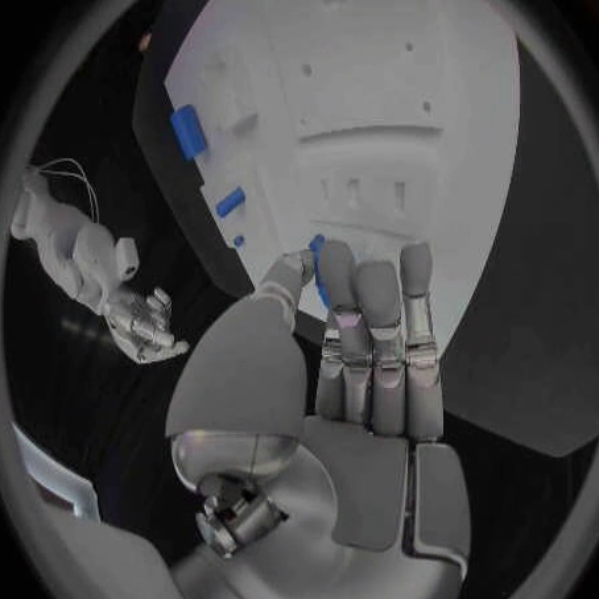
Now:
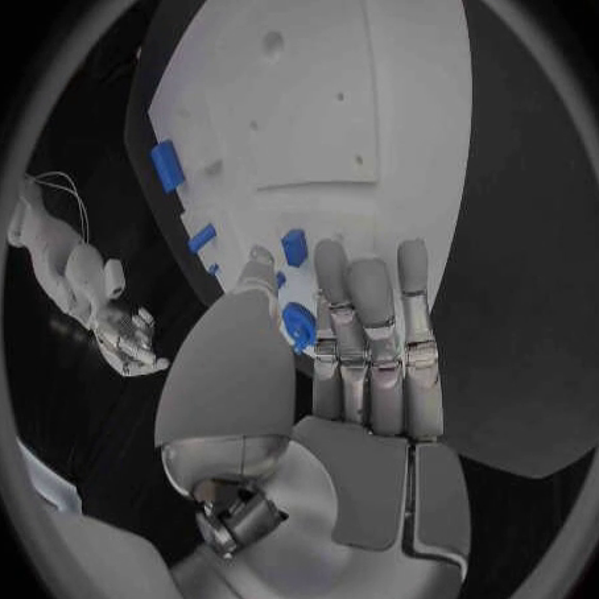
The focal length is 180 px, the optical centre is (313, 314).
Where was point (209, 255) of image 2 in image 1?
[231, 227]
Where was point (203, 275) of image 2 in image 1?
[224, 251]
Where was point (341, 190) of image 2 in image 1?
[402, 139]
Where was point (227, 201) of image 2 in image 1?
[260, 160]
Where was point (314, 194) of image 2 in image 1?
[372, 143]
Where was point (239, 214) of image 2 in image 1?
[275, 173]
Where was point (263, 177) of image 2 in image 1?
[311, 125]
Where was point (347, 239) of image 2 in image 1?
[409, 190]
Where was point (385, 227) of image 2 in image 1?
[447, 180]
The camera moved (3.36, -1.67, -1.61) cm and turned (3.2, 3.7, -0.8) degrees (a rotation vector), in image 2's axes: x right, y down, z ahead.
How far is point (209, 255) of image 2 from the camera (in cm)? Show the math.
Match in image 1: (231, 227)
Lens distortion: too large to triangulate
Estimated depth ≈ 26.3 cm
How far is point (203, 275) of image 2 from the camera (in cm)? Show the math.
Match in image 1: (224, 251)
Lens distortion: too large to triangulate
Estimated depth ≈ 39.0 cm
